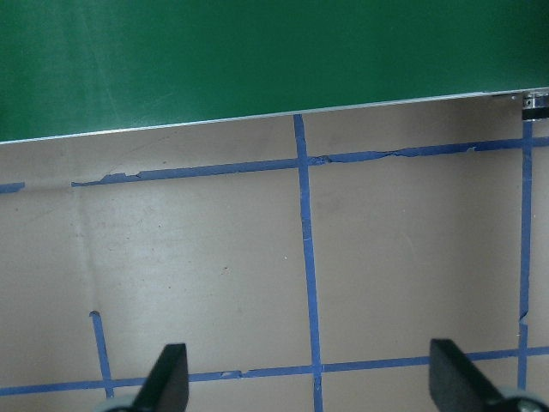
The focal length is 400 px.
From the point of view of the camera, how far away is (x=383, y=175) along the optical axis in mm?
424

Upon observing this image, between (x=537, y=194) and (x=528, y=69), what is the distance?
0.154m

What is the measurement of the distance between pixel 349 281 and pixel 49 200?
0.341 meters

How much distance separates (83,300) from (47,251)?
6.8 centimetres

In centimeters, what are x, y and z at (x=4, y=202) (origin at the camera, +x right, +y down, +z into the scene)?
(-29.5, -0.5, 43.2)

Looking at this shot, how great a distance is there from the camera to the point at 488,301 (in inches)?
17.67

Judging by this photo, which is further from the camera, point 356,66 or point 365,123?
point 365,123

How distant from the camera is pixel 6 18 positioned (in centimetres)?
33.6

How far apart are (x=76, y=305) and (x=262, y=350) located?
8.60 inches

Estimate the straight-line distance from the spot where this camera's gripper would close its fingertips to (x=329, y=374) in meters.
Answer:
0.339

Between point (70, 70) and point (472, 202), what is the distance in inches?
16.28

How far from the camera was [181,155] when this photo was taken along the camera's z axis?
422 millimetres

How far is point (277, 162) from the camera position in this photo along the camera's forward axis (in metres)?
0.422

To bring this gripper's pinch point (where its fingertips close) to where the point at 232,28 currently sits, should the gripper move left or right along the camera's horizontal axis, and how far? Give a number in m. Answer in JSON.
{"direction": "left", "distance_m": 0.049}

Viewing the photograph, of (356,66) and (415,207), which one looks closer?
(356,66)

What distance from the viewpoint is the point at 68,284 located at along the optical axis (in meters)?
0.448

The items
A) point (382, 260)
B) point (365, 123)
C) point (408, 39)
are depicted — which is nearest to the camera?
point (408, 39)

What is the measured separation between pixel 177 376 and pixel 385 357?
38.4cm

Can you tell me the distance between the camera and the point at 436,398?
0.455ft

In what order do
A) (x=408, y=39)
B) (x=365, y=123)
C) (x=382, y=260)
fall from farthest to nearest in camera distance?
(x=382, y=260), (x=365, y=123), (x=408, y=39)

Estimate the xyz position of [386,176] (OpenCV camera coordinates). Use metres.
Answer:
(0.118, -0.033, 0.424)

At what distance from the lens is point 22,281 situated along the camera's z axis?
17.62 inches

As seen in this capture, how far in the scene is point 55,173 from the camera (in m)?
0.426

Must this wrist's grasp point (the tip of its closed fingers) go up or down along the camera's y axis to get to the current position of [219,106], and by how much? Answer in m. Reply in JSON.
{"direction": "up", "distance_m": 0.145}

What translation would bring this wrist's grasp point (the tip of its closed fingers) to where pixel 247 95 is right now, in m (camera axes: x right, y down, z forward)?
(-0.036, -0.154, 0.181)

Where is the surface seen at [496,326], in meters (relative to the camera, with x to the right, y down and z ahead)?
(0.252, 0.136, 0.454)
